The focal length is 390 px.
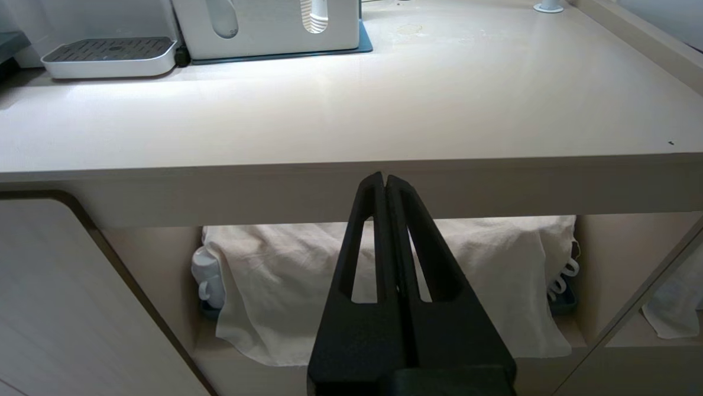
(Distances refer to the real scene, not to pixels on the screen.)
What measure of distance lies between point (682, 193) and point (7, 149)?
0.814 meters

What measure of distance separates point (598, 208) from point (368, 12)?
57.1 cm

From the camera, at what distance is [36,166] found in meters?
0.426

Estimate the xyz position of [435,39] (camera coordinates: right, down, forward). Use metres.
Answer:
(0.146, -0.277, 0.672)

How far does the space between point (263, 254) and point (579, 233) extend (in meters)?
0.635

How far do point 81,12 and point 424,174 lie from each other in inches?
23.72

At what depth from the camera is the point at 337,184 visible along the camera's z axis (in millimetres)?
437

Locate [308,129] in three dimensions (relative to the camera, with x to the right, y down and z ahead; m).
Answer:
(-0.053, -0.083, 0.467)

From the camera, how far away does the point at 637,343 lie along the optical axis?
77.3 cm

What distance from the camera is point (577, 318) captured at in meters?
0.791

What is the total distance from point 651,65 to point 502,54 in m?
0.215

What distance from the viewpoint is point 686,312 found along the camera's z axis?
0.773m

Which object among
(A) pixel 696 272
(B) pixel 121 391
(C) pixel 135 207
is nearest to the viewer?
(C) pixel 135 207

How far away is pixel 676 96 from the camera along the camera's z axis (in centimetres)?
50.6

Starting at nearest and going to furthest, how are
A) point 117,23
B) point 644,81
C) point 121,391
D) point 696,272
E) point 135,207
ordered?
point 135,207, point 644,81, point 117,23, point 696,272, point 121,391

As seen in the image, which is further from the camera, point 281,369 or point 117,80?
point 281,369

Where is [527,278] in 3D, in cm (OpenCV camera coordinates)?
(33.1, 15.2, 72.2)

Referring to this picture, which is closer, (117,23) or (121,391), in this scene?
(117,23)

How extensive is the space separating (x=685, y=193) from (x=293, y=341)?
682mm

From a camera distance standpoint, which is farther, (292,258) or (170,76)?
(292,258)

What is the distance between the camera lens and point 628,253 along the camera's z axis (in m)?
0.643

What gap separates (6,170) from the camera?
16.60 inches

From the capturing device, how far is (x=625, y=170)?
0.432 meters
